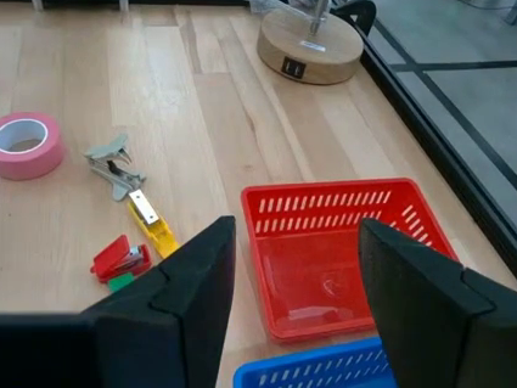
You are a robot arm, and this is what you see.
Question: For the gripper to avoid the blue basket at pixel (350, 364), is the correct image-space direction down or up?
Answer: up

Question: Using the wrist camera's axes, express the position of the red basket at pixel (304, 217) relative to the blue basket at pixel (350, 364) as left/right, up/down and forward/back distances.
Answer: 20 mm left, then 83 mm up, then 88 mm forward

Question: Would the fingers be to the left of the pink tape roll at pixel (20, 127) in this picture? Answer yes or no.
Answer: no

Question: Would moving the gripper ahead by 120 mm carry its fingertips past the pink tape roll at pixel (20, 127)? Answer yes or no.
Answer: no

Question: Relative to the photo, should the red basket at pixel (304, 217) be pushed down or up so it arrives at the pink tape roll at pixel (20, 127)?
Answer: up

